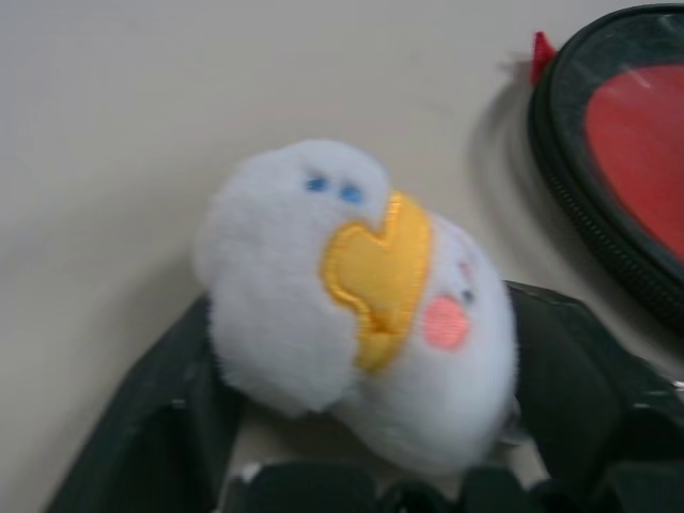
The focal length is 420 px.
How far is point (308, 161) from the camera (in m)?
0.078
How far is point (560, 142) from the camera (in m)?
0.128
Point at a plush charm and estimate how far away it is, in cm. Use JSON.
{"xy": [361, 310], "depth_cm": 6.9}
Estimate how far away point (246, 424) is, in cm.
8.5
